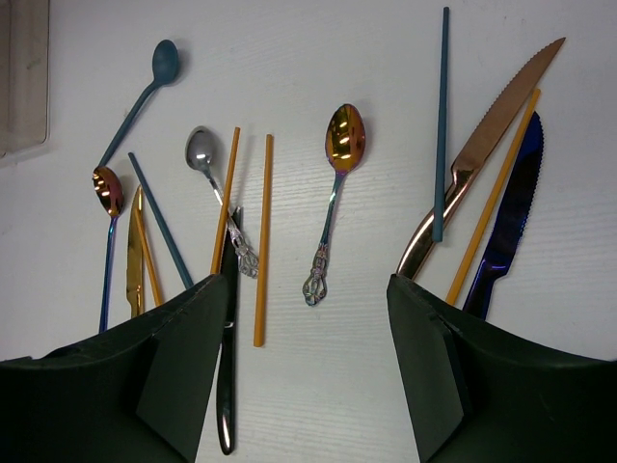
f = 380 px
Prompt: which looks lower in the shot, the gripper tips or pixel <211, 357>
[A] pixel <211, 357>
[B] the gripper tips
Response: A

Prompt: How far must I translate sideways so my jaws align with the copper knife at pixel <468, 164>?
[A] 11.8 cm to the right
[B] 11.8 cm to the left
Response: A

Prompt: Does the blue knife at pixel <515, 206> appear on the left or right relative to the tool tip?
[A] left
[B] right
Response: B

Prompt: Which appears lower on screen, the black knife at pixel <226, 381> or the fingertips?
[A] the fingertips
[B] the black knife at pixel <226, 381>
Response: B

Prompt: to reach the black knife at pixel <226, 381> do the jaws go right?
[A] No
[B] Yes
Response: A

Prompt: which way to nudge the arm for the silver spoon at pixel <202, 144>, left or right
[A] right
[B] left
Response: B

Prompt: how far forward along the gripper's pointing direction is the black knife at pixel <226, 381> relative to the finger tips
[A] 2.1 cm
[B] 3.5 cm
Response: B

